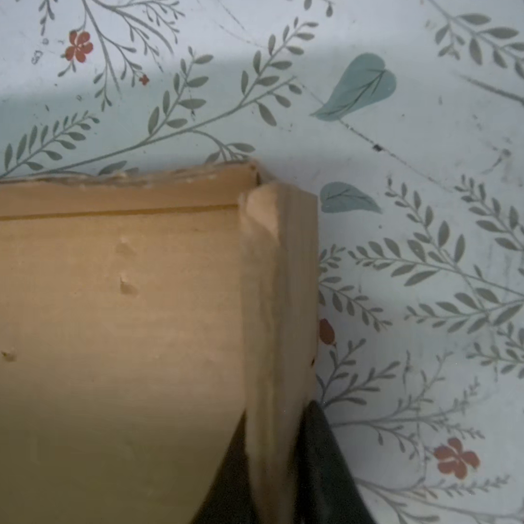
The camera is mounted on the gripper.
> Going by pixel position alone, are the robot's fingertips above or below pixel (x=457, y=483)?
above
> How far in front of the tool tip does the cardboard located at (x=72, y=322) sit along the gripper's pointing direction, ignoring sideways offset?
1.8 inches
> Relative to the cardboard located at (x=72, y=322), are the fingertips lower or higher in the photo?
lower
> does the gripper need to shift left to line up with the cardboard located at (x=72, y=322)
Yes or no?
yes
